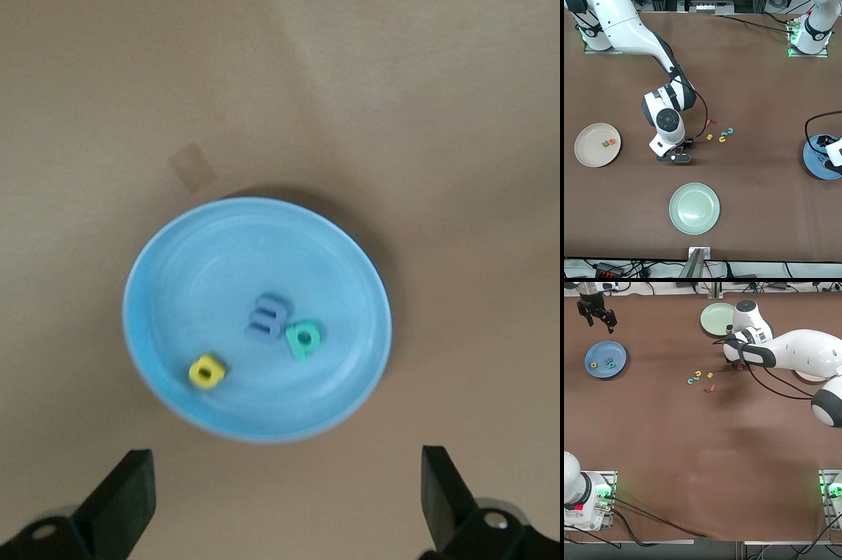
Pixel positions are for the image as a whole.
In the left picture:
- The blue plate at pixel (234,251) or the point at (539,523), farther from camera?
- The point at (539,523) is further away.
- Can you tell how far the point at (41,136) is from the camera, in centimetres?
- Depth: 33 cm.
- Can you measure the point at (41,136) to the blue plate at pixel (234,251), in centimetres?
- It comes to 15 cm.
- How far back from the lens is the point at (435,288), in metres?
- Around 0.33 m.
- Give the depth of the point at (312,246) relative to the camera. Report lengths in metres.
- It's 0.33 m away.
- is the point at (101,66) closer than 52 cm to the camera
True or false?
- true
